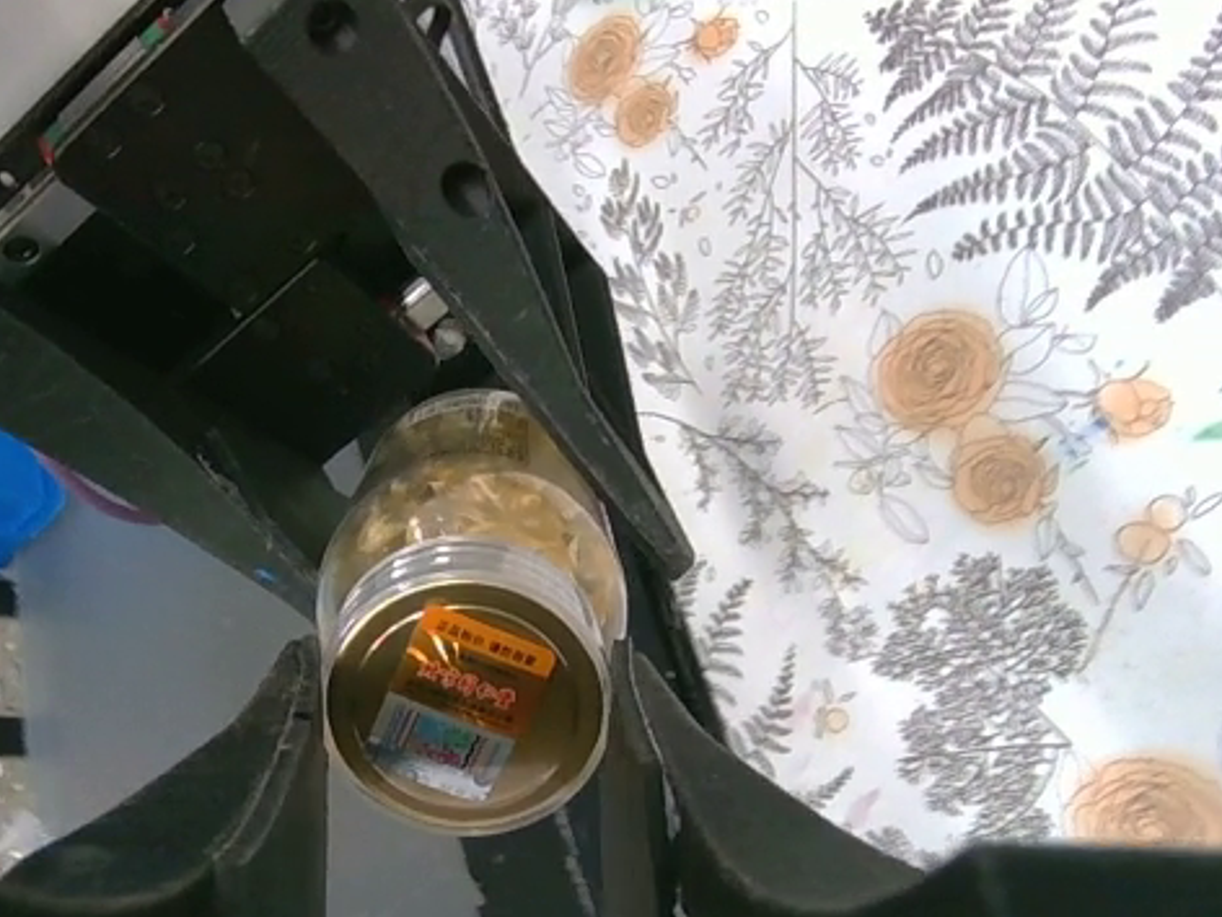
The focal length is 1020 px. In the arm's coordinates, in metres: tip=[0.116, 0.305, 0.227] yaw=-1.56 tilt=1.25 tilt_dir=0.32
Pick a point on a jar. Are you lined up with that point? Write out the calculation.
Jar: pixel (475, 591)
Spot straight below the gripper: (480, 668)
Offset right in the picture ~ 0.013 m
Offset up in the picture ~ 0.008 m
Picture right, in the arm's axes = (cos(yaw), sin(yaw)) = (cos(-1.56), sin(-1.56)) = (0.011, -1.000)
Picture up, in the arm's axes = (-sin(yaw), cos(yaw)) = (1.000, 0.011)
Move = offset right * picture right + offset up * picture up = 0.013 * (0.011, -1.000) + 0.008 * (1.000, 0.011) = (0.008, -0.013) m
Target = tip + move = (0.116, 0.305) + (0.008, -0.013) = (0.124, 0.292) m
Length of the move = sqrt(0.008**2 + (-0.013)**2) = 0.015 m
Lined up (within 0.02 m)? 0.015 < 0.02, so yes
